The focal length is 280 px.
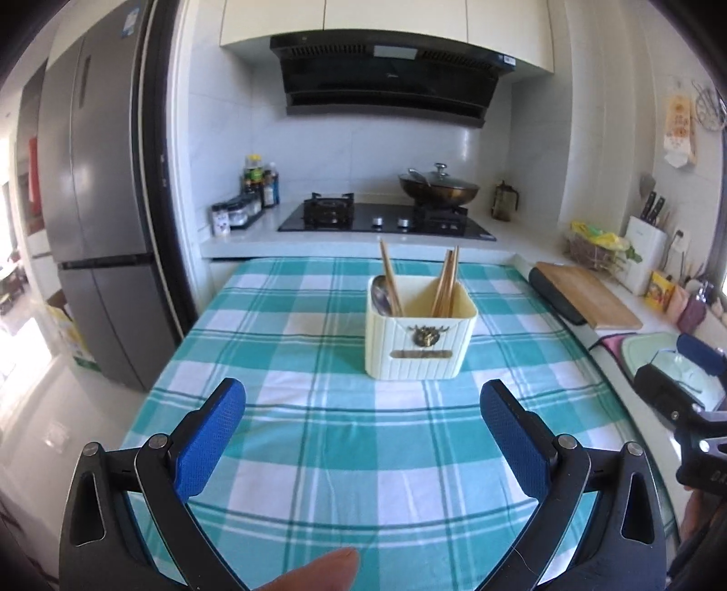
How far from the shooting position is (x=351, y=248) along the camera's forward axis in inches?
31.97

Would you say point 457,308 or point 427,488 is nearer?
point 427,488

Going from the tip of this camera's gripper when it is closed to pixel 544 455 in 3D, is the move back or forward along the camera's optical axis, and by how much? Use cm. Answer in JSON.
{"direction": "back", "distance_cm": 7.1}

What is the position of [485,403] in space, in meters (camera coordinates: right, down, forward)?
(0.052, 0.043, 0.103)

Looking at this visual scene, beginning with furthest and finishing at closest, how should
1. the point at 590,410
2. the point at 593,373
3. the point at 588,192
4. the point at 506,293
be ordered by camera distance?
the point at 588,192 → the point at 506,293 → the point at 593,373 → the point at 590,410

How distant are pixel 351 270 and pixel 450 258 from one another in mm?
335

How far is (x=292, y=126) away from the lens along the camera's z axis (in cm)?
109.7

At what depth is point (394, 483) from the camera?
28.7 centimetres

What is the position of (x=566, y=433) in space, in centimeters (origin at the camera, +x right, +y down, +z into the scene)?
(32.7, 20.9, 32.0)

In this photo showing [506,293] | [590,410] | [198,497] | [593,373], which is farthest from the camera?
[506,293]

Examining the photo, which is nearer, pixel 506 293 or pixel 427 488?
pixel 427 488

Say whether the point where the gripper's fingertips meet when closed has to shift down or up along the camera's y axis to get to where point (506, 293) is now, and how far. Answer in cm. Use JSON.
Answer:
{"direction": "up", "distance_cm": 5.4}

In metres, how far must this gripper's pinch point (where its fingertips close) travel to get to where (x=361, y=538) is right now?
0.241

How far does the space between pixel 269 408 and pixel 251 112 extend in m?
1.280

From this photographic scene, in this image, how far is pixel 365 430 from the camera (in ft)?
1.170

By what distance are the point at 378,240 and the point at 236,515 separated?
759 millimetres

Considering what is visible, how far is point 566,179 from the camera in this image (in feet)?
2.444

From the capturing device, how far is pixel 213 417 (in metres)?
0.082

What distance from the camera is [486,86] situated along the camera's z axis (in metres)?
0.823

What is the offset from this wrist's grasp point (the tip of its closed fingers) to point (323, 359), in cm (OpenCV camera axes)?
(-6.5, 6.6, 34.4)

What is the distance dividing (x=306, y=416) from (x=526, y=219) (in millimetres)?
1173

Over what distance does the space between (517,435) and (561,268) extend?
0.818 metres

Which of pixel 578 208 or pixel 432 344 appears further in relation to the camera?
pixel 578 208

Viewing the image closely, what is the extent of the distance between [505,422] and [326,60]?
120.1cm

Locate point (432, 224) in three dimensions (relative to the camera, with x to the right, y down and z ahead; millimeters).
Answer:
(259, -277, 975)

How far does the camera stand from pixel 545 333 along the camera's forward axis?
21.33 inches

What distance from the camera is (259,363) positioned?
0.453 m
